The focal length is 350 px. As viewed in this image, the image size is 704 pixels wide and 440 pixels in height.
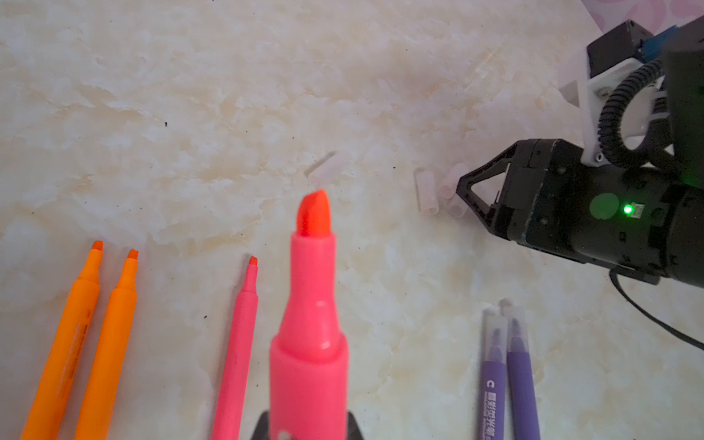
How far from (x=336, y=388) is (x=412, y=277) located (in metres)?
0.25

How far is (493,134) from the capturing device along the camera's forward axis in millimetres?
421

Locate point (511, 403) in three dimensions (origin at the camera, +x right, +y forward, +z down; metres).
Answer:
(0.122, 0.294, 0.135)

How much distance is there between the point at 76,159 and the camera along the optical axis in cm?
22.3

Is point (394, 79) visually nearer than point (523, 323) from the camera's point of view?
No

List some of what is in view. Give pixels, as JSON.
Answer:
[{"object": "pink-red pen", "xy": [310, 331]}]

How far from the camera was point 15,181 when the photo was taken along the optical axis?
202mm

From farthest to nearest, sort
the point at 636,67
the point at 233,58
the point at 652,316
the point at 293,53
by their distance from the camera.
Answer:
the point at 652,316
the point at 293,53
the point at 233,58
the point at 636,67

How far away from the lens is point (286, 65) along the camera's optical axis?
33.6 cm

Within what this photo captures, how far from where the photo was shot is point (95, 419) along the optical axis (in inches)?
6.57

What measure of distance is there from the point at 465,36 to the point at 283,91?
0.28 m

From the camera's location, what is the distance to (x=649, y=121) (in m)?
0.23

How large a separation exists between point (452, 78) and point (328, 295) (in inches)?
16.60

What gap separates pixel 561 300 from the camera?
14.24 inches

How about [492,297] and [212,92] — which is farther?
[492,297]

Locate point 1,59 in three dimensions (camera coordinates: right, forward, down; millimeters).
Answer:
(-254, 227, -109)

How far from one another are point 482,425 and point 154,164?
0.30 m

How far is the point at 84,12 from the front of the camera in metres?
0.27
